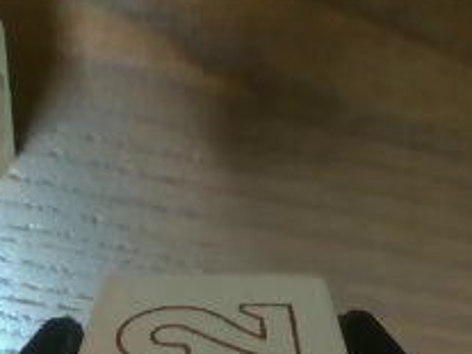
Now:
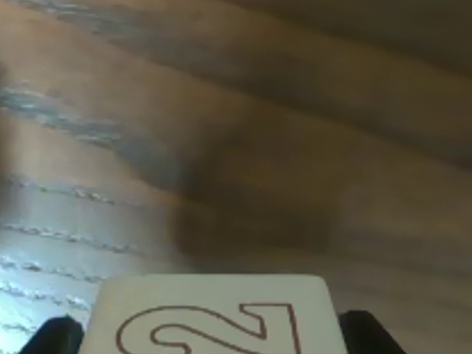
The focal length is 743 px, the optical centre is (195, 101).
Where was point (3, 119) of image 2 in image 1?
[69, 4]
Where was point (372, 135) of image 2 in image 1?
[393, 32]
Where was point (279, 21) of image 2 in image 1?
out of view
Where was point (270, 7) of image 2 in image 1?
out of view
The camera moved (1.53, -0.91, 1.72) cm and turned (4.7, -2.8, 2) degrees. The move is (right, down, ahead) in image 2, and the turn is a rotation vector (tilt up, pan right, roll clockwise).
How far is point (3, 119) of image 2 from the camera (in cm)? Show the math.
In image 1: (69, 4)
Lens distortion: small
Corrected for the turn = (69, 4) rotated by (-4.7, 2.8, -2) degrees = (105, 70)
Disparity in x = 105 - 3 = 102 px
Pixels from centre = 105 - 195 = -90 px
Depth = (focal length * move right - pixels from centre * move ahead) / disparity = (743 * 1.53 - (-90) * 1.72) / 102 = (1136.79 - (-154.8)) / 102 = 1291.59 / 102 = 12.7 cm
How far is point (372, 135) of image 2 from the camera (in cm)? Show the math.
In image 1: (393, 32)
Lens distortion: small
Corrected for the turn = (393, 32) rotated by (-4.7, 2.8, -2) degrees = (430, 85)
Disparity in x = 430 - 372 = 58 px
Pixels from centre = 430 - 195 = 235 px
Depth = (focal length * move right - pixels from centre * move ahead) / disparity = (743 * 1.53 - 235 * 1.72) / 58 = (1136.79 - 404.2) / 58 = 732.59 / 58 = 12.6 cm
